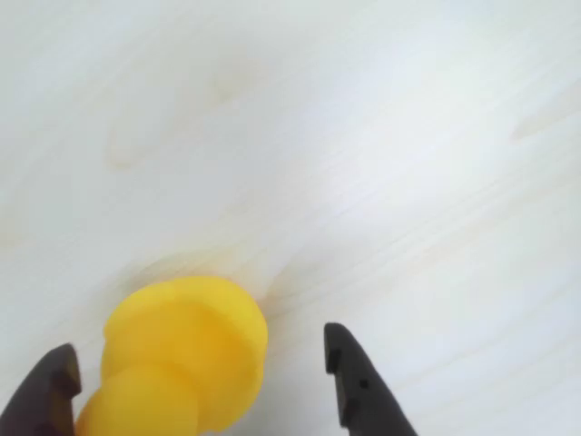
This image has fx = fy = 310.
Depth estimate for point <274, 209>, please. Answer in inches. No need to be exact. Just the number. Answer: 5
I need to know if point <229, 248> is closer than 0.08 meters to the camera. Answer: No
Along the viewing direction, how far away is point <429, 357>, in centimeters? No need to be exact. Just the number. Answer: 14
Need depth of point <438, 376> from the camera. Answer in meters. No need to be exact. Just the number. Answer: 0.14
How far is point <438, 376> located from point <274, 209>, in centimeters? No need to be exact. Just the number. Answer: 10
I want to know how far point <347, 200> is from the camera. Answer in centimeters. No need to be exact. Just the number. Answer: 14
